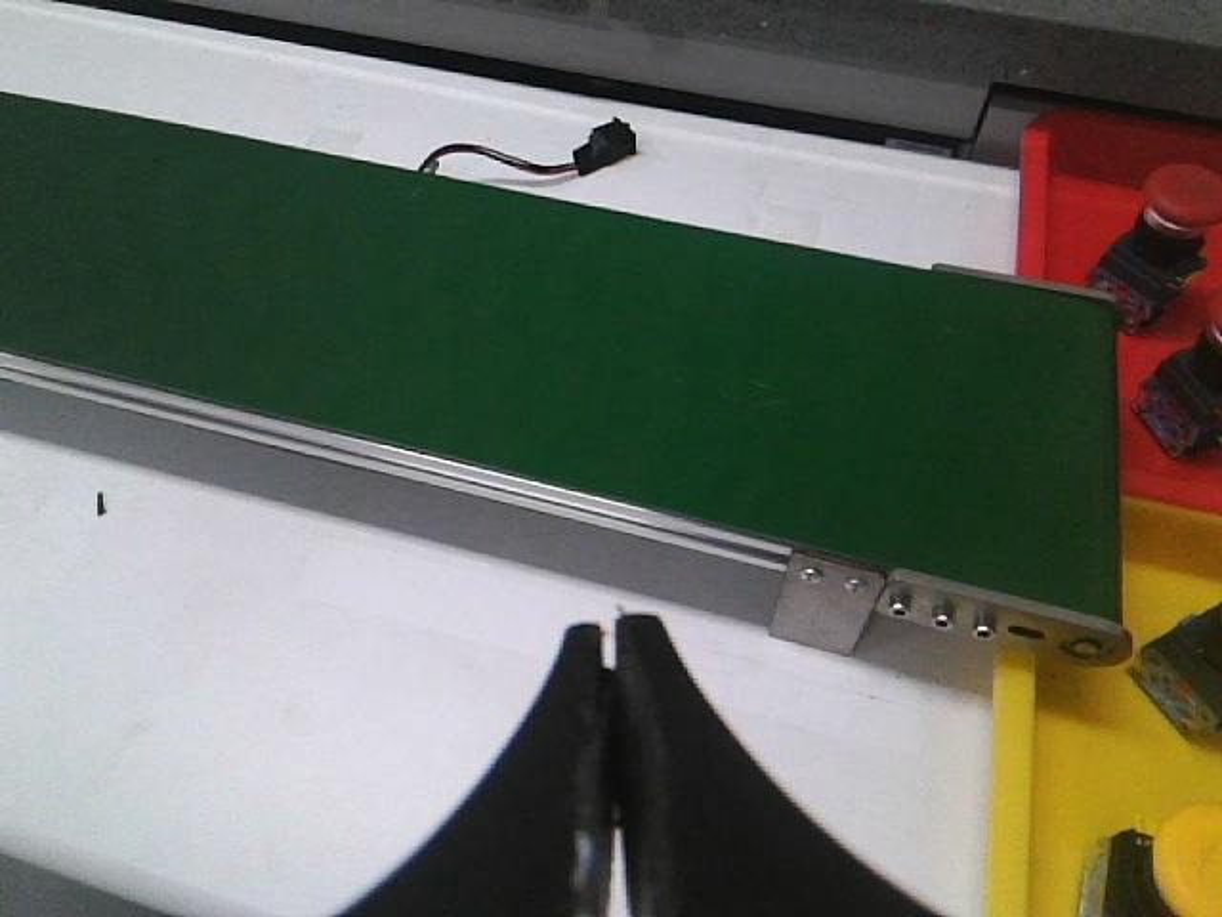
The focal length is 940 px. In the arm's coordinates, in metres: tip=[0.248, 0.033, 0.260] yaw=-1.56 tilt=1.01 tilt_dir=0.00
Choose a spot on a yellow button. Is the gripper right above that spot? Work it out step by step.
Yellow button: pixel (1190, 839)
Where the gripper would land: below the image
Gap right in the image ≈ 0.159 m
Gap up in the image ≈ 0.025 m
Image right, in the arm's axes = (cos(yaw), sin(yaw)) = (cos(-1.56), sin(-1.56)) = (0.011, -1.000)
Image up, in the arm's axes = (-sin(yaw), cos(yaw)) = (1.000, 0.011)
Move = gap right * image right + gap up * image up = 0.159 * (0.011, -1.000) + 0.025 * (1.000, 0.011) = (0.027, -0.159) m
Target = tip + move = (0.248, 0.033) + (0.027, -0.159) = (0.275, -0.126) m
Distance to move = sqrt(0.027^2 + (-0.159)^2) = 0.161 m
Lined up (within 0.02 m)? 0.161 >= 0.02, so no
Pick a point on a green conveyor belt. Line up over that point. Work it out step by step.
Green conveyor belt: pixel (875, 411)
Where the gripper would land: below the image
Gap right in the image ≈ 0.099 m
Gap up in the image ≈ 0.183 m
Image right, in the arm's axes = (cos(yaw), sin(yaw)) = (cos(-1.56), sin(-1.56)) = (0.011, -1.000)
Image up, in the arm's axes = (-sin(yaw), cos(yaw)) = (1.000, 0.011)
Move = gap right * image right + gap up * image up = 0.099 * (0.011, -1.000) + 0.183 * (1.000, 0.011) = (0.184, -0.097) m
Target = tip + move = (0.248, 0.033) + (0.184, -0.097) = (0.432, -0.064) m
Distance to move = sqrt(0.184^2 + (-0.097)^2) = 0.208 m
Lined up before the move (within 0.02 m)? 0.208 >= 0.02, so no
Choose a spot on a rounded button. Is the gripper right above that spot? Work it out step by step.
Rounded button: pixel (1180, 191)
Where the gripper would land: below the image
Gap right in the image ≈ 0.253 m
Gap up in the image ≈ 0.294 m
Image right, in the arm's axes = (cos(yaw), sin(yaw)) = (cos(-1.56), sin(-1.56)) = (0.011, -1.000)
Image up, in the arm's axes = (-sin(yaw), cos(yaw)) = (1.000, 0.011)
Move = gap right * image right + gap up * image up = 0.253 * (0.011, -1.000) + 0.294 * (1.000, 0.011) = (0.297, -0.250) m
Target = tip + move = (0.248, 0.033) + (0.297, -0.250) = (0.545, -0.217) m
Distance to move = sqrt(0.297^2 + (-0.250)^2) = 0.388 m
Lined up (within 0.02 m)? 0.388 >= 0.02, so no
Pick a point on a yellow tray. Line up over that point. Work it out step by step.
Yellow tray: pixel (1093, 763)
Where the gripper would land: below the image
Gap right in the image ≈ 0.174 m
Gap up in the image ≈ 0.071 m
Image right, in the arm's axes = (cos(yaw), sin(yaw)) = (cos(-1.56), sin(-1.56)) = (0.011, -1.000)
Image up, in the arm's axes = (-sin(yaw), cos(yaw)) = (1.000, 0.011)
Move = gap right * image right + gap up * image up = 0.174 * (0.011, -1.000) + 0.071 * (1.000, 0.011) = (0.073, -0.173) m
Target = tip + move = (0.248, 0.033) + (0.073, -0.173) = (0.321, -0.140) m
Distance to move = sqrt(0.073^2 + (-0.173)^2) = 0.188 m
Lined up before the move (within 0.02 m)? 0.188 >= 0.02, so no
